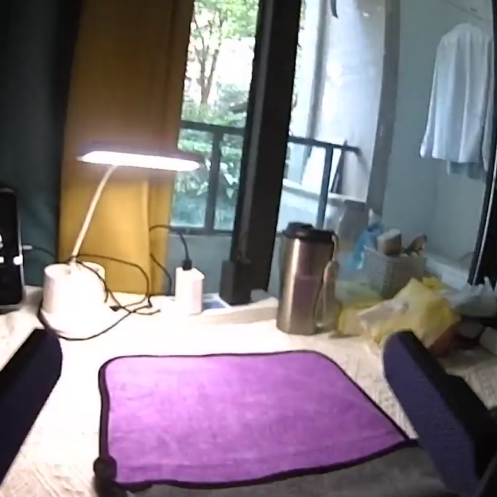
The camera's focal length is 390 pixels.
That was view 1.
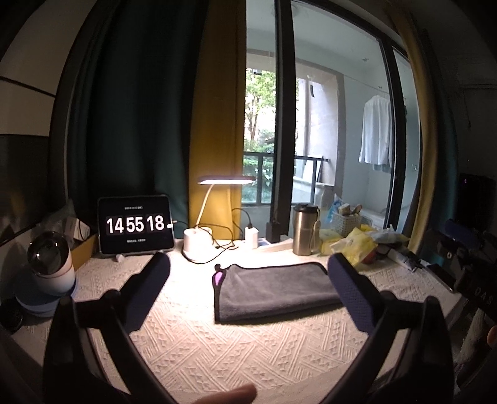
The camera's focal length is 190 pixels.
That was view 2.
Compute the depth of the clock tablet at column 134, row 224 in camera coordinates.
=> Approximately 0.514m
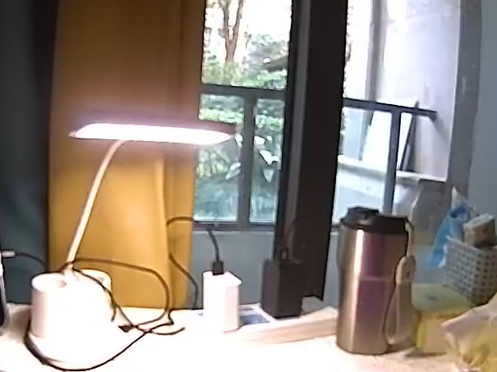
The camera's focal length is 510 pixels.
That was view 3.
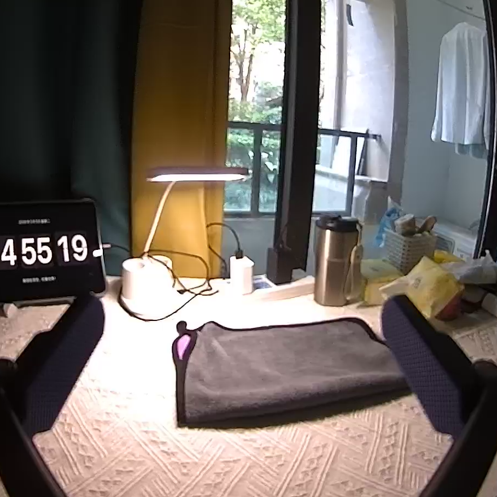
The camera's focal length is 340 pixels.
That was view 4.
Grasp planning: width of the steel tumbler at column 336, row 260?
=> Approximately 0.081m
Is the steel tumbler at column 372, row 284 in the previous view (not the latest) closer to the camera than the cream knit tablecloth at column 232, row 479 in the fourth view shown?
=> Nope
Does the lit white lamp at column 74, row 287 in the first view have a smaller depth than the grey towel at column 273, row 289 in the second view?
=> Nope
